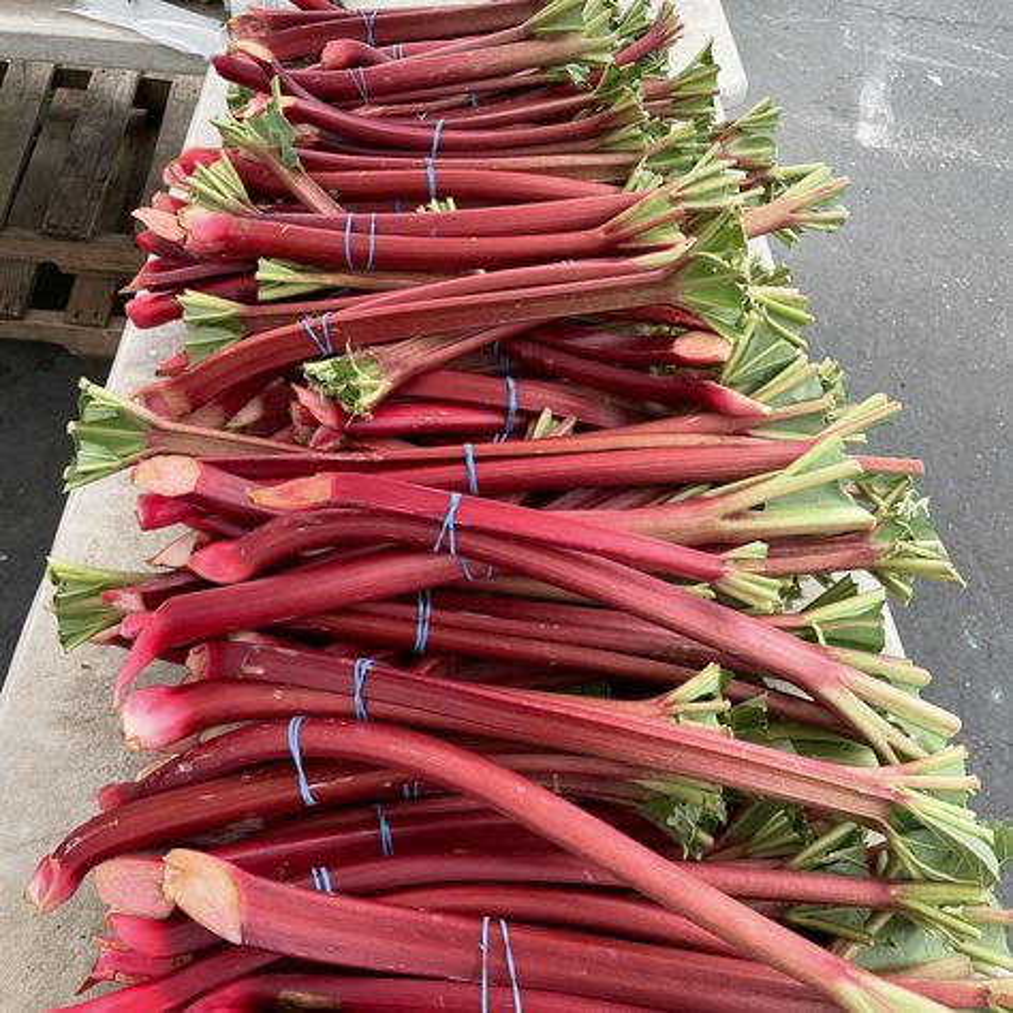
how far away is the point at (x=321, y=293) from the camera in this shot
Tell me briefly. Depth: 136.1 cm.
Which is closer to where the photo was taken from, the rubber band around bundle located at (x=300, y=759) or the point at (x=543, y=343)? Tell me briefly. I'd say the rubber band around bundle located at (x=300, y=759).
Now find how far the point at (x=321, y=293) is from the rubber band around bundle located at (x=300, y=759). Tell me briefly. That's roughly 41.0 cm.
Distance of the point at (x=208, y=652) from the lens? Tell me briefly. Estimated at 115.5 cm.
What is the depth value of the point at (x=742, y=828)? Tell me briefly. Estimated at 113.3 cm.
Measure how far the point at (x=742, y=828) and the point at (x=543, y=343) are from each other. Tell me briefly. I get 39.8 cm.
